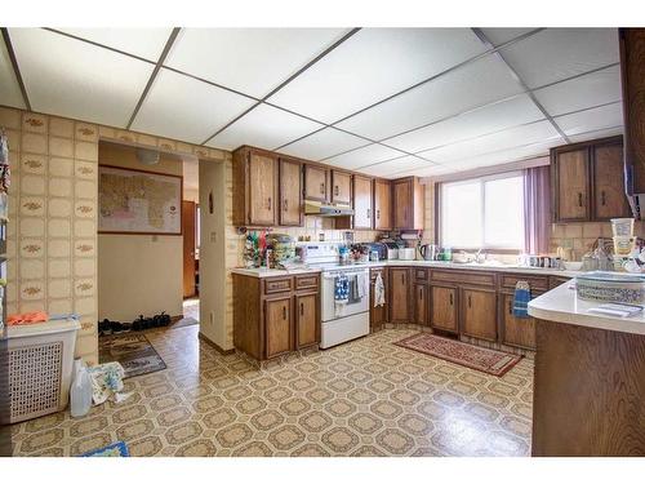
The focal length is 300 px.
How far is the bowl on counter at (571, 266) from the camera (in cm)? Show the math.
Edge pixels: (563, 265), (582, 265)
Physical size ≈ 19.1 cm
Size in pixels = 582 - 563 = 19 px
Distance = focal length × physical size / size in pixels = 300 × 19.1 / 19 = 301.6 cm
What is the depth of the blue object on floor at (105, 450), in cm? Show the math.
Edge pixels: (80, 454), (129, 454)
Physical size ≈ 27.4 cm
Size in pixels = 129 - 80 = 49 px
Distance = focal length × physical size / size in pixels = 300 × 27.4 / 49 = 167.8 cm
